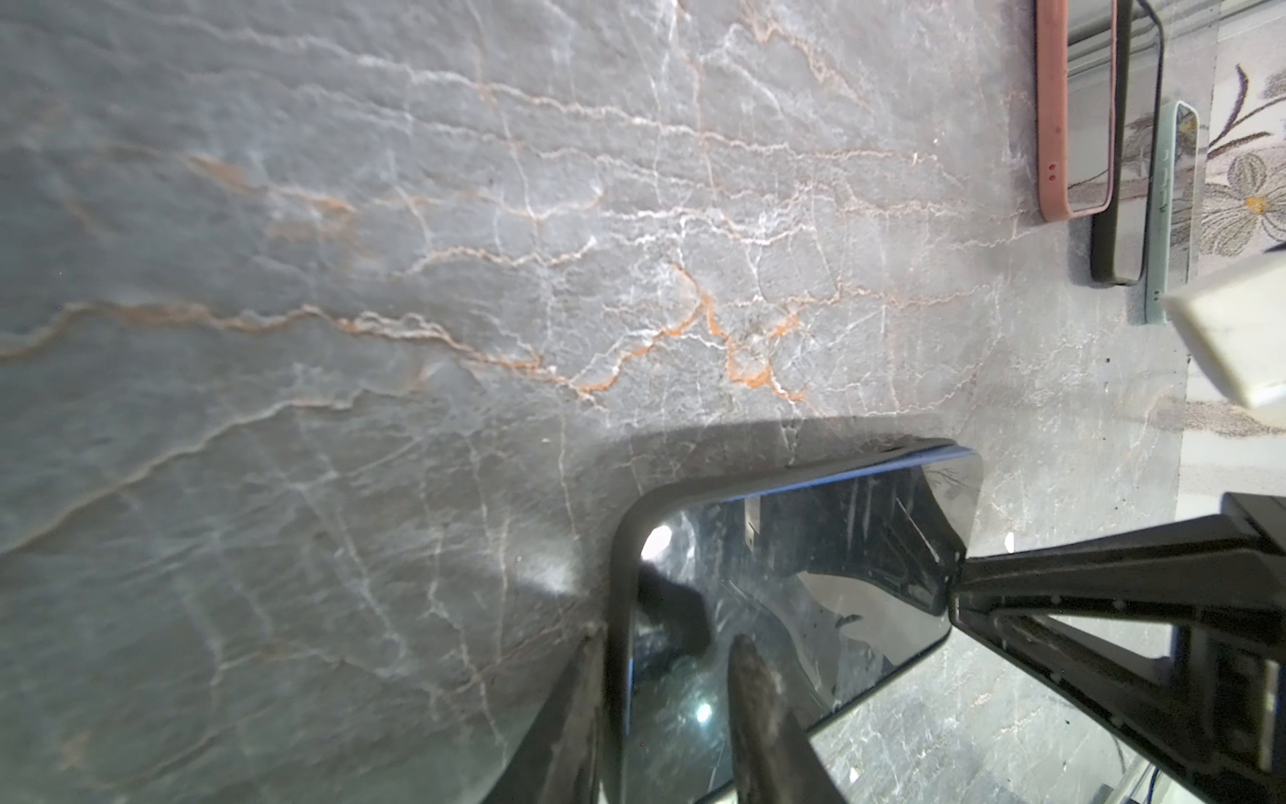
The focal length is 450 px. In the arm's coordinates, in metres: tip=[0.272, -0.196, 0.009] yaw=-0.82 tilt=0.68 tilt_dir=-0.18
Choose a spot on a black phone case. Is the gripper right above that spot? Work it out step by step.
Black phone case: at (627, 530)
Where the gripper would land: (654, 656)
Gap right in the image ≈ -0.003 m
Gap up in the image ≈ 0.023 m
Image right, in the arm's axes = (cos(yaw), sin(yaw)) = (cos(-0.82), sin(-0.82)) = (0.682, -0.731)
Image up, in the arm's axes = (-sin(yaw), cos(yaw)) = (0.731, 0.682)
Move = gap right × image right + gap up × image up = -0.003 × (0.682, -0.731) + 0.023 × (0.731, 0.682) = (0.015, 0.018) m
Target = tip + move = (0.272, -0.196) + (0.015, 0.018) = (0.287, -0.178) m
Length of the move = √(0.015² + 0.018²) = 0.023 m
Lined up (within 0.02 m)? 0.023 ≥ 0.02, so no
